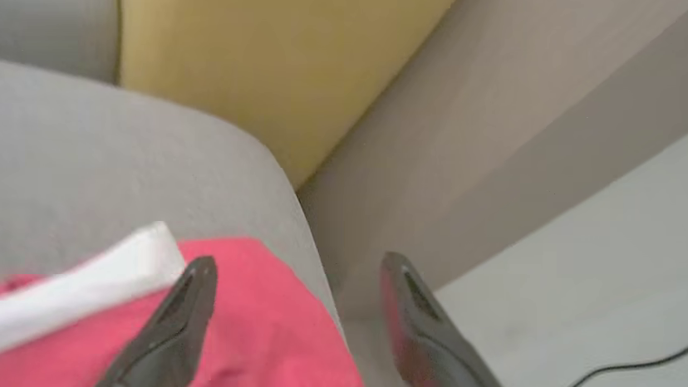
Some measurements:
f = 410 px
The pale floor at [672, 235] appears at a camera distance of 20.8 in.
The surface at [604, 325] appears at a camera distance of 22.3 in.
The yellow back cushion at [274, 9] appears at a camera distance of 16.4 in.
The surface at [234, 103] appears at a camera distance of 19.1 in.
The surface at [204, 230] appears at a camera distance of 11.7 in.
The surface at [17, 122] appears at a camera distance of 10.2 in.
